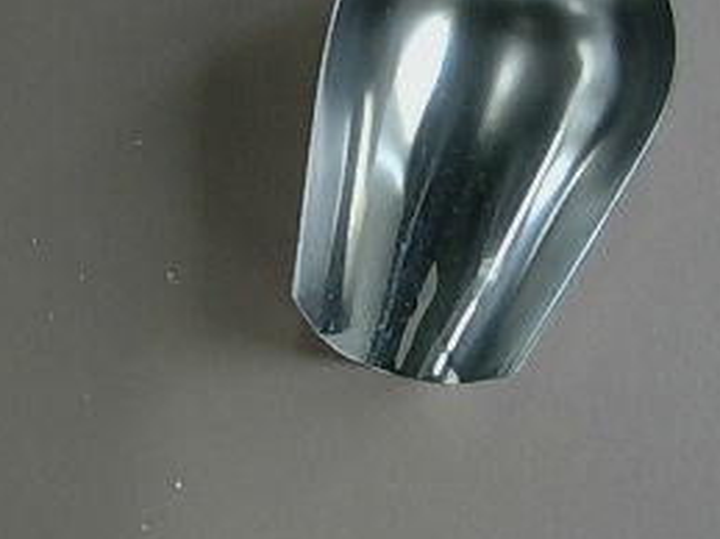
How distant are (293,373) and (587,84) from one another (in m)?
0.122

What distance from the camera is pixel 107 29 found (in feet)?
1.288

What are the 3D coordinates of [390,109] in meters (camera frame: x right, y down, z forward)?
(0.009, -0.046, 0.370)

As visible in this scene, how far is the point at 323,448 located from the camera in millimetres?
390

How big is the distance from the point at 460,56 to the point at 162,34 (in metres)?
0.093

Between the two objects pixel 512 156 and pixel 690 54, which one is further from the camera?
pixel 690 54

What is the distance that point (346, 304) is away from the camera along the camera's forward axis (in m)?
0.380

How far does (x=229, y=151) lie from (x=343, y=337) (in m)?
0.067

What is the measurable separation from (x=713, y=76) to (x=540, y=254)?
8.3 cm

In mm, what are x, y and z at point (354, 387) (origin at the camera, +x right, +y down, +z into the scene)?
(-2, 36, 391)

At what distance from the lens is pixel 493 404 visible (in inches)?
15.44

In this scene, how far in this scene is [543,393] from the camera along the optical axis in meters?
0.393

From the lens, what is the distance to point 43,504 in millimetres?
388

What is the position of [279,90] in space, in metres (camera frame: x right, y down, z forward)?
(-0.025, -0.055, 0.394)

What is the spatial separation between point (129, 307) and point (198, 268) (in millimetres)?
24

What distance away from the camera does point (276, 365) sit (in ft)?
1.282

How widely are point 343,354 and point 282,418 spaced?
1.10 inches

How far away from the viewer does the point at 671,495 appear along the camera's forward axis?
39.3 cm

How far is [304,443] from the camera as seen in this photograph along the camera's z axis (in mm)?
390
